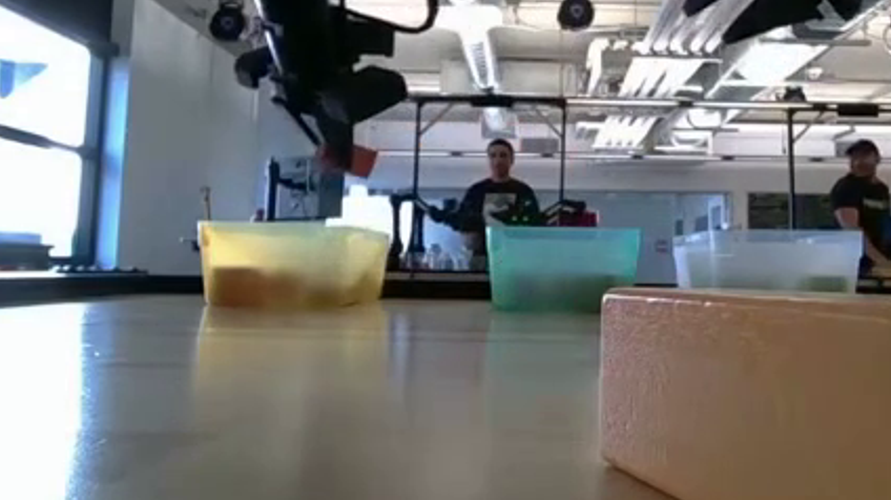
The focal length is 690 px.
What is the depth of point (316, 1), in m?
0.561
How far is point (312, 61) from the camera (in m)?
0.575
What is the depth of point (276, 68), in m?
0.589
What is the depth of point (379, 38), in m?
0.621
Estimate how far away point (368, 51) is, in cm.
61.6
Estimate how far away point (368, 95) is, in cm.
54.5
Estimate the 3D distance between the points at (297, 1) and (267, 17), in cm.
3.1
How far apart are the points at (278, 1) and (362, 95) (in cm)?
10.2
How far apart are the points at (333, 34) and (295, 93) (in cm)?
7.1
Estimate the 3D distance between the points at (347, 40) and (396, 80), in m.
0.068
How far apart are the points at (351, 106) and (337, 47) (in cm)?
8.2
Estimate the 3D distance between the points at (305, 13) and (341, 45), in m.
0.047
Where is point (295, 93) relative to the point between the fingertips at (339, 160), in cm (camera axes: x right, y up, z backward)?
-2.8, 5.8, 4.0
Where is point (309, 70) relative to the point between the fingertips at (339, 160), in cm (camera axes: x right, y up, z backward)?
-0.2, 7.1, 7.9
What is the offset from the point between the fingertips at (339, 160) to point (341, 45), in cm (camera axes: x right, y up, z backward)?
1.9, 9.7, 5.9
